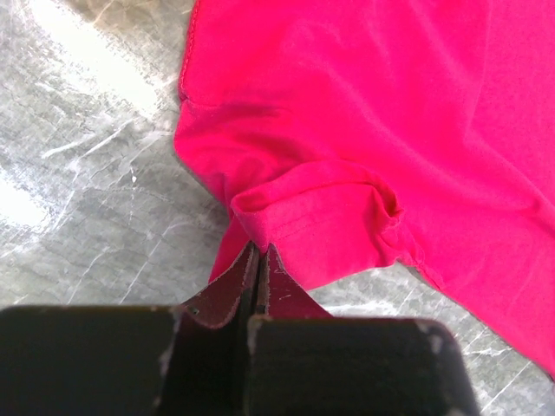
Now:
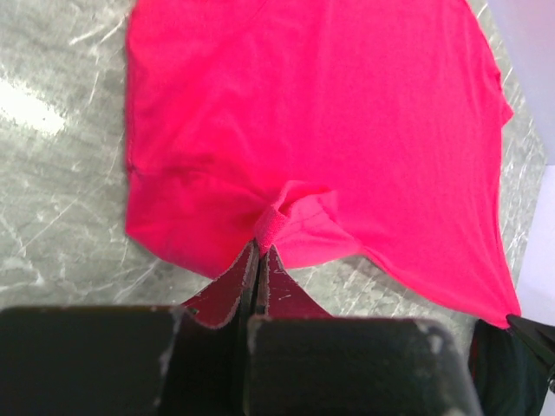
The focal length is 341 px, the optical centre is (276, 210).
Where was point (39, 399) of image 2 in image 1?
on the gripper
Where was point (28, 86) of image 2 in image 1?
out of view
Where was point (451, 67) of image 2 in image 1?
out of view
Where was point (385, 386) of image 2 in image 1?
on the gripper
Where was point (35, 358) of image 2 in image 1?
on the gripper
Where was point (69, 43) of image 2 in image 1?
[42, 156]
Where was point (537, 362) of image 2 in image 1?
out of view
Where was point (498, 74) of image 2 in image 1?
out of view
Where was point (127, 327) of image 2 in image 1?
on the gripper
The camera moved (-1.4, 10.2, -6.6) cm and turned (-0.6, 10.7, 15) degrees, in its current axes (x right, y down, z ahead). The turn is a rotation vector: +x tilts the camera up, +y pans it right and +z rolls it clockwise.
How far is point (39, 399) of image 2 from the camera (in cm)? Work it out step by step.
Same point in image 1: it moves with the camera, so can't triangulate
Estimated depth: about 2.9 cm
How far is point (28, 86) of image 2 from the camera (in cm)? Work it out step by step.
Same point in image 1: out of view, so can't triangulate
Estimated depth: about 18.5 cm
